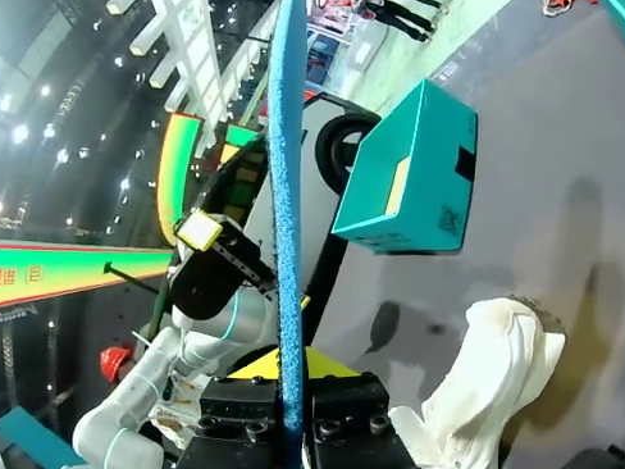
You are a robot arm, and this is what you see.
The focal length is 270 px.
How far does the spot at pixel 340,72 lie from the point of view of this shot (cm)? Roughly 573.2 cm from the viewpoint.
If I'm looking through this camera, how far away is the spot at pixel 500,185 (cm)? Maybe 35.5 cm.
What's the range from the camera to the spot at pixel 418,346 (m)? Depth: 0.418 m.
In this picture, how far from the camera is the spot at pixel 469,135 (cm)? Around 43.9 cm.
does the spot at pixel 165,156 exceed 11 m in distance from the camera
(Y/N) N.
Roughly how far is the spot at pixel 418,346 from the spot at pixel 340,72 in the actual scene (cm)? Somewhere around 674.4 cm.
